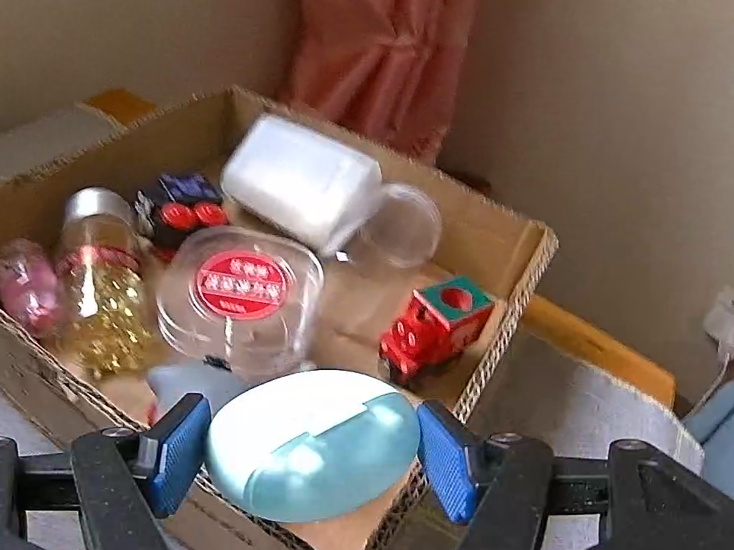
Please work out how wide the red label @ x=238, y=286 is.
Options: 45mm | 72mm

45mm

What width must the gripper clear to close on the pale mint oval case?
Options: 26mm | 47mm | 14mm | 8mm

47mm

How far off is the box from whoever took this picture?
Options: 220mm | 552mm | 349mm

349mm

